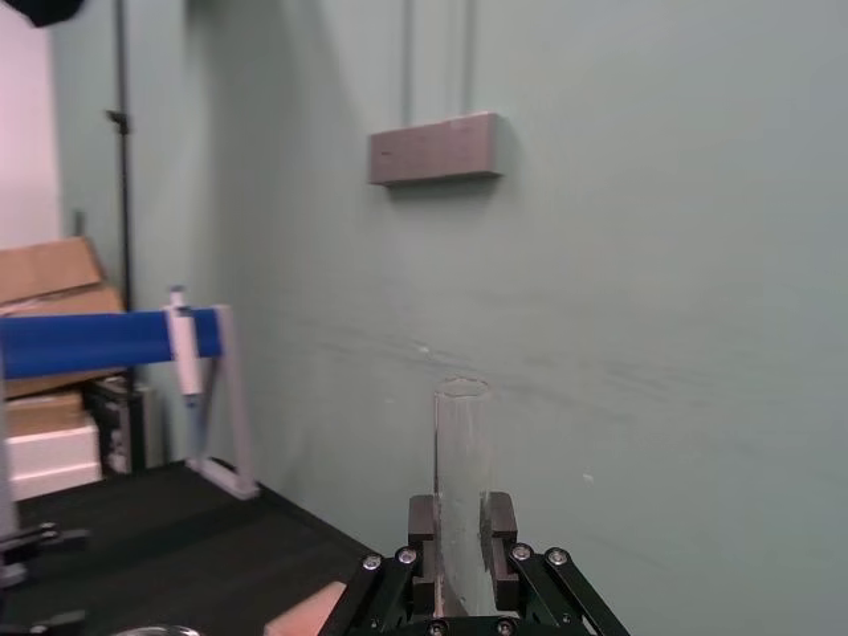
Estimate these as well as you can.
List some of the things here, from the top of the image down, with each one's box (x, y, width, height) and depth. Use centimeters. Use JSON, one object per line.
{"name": "wall socket box", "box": [370, 111, 132, 76], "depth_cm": 79.9}
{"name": "cardboard box", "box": [0, 237, 123, 162], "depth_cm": 161.9}
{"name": "cardboard box", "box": [5, 392, 80, 45], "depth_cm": 161.0}
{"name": "white foam box", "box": [7, 420, 94, 81], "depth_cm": 152.5}

